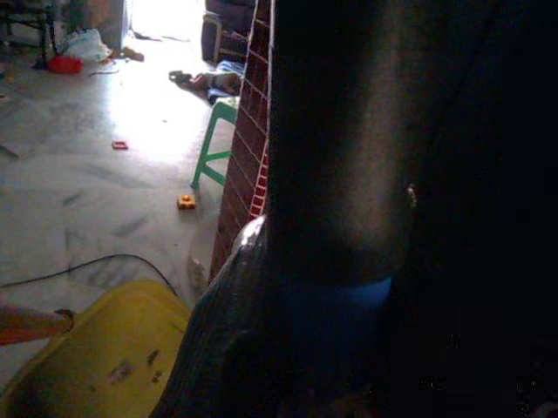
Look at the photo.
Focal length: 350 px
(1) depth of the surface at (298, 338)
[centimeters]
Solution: About 6cm
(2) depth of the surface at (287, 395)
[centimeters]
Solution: About 6cm
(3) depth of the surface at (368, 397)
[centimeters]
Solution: About 7cm
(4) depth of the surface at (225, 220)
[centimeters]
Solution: About 79cm
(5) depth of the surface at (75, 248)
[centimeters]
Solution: About 112cm
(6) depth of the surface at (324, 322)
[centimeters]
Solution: About 6cm
